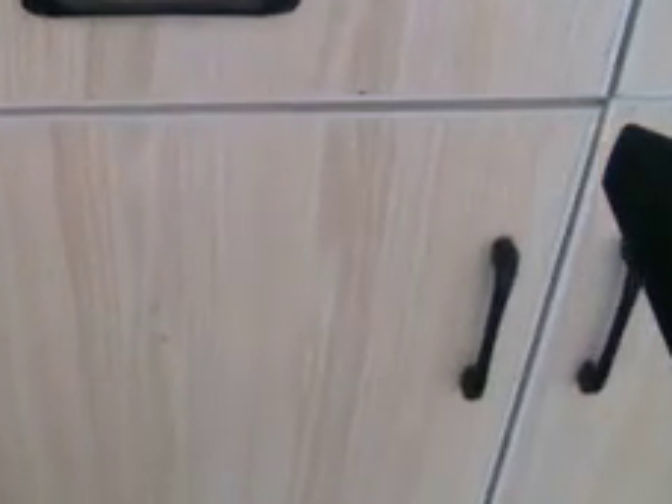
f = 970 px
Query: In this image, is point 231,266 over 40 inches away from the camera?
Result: No
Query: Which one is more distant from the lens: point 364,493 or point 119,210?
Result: Point 364,493
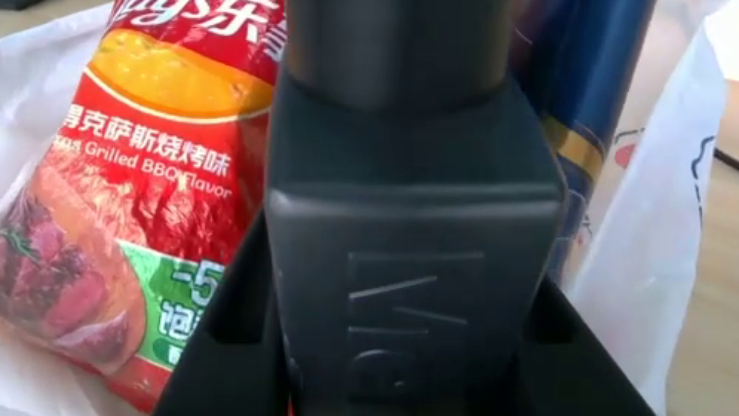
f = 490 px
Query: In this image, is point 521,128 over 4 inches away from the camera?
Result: No
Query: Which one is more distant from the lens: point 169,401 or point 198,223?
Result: Point 198,223
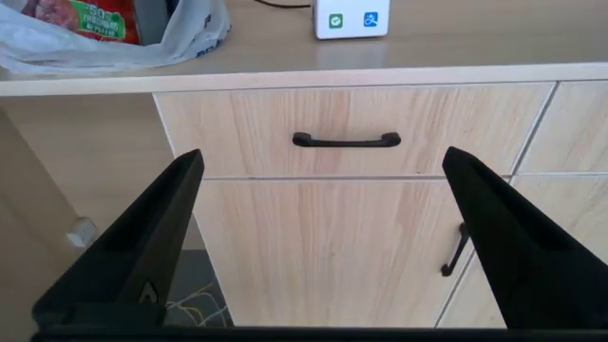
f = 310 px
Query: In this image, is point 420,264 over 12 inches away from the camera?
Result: Yes
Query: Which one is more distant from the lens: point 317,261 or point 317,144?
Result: Point 317,261
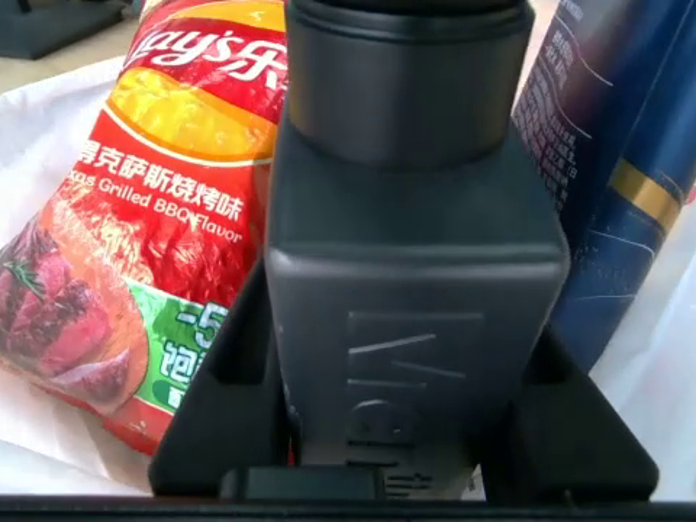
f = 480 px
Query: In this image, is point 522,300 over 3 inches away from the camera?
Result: No
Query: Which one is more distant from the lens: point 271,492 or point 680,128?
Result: Point 680,128
